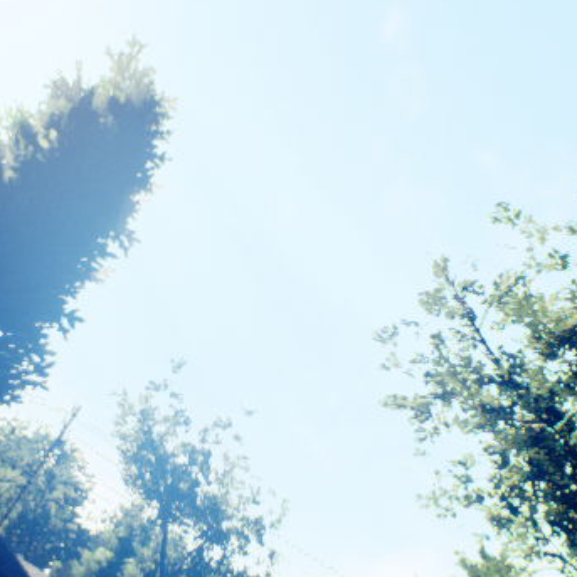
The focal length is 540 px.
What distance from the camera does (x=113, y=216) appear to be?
18.5m

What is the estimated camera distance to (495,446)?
75.6 feet

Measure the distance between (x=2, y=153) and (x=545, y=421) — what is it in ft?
66.4

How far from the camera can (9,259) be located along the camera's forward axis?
13.6 metres

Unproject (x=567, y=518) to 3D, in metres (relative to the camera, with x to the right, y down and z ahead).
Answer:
(10.66, 9.07, 22.29)

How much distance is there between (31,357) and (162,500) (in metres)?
26.0

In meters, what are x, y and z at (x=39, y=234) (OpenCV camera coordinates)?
(-6.98, -1.50, 14.26)

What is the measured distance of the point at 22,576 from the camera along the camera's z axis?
123 feet

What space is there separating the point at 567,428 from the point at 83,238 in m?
17.3

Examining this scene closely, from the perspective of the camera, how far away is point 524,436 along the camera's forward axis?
18.5 metres

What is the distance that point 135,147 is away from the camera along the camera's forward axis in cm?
1797

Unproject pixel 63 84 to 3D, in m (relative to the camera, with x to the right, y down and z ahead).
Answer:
(-8.17, -7.29, 18.84)

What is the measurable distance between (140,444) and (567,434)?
30.8m

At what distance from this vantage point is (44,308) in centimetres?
1453

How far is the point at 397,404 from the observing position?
25.6m

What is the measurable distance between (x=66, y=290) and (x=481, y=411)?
15.5 metres

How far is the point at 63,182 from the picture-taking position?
53.1 feet
